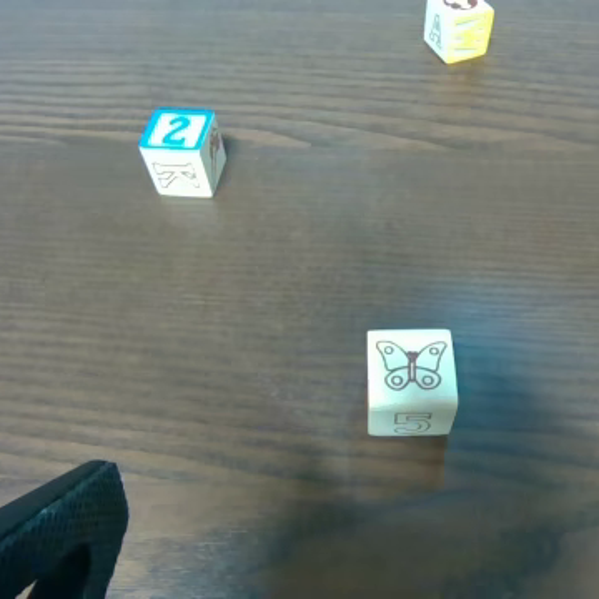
Need the left-right offset of the butterfly block at (410, 355) wrt the fingertips. [mm]
Answer:
right: 15
In the direction the gripper is pointing, how far off is the butterfly block at (410, 355) (mm)?
Answer:
88
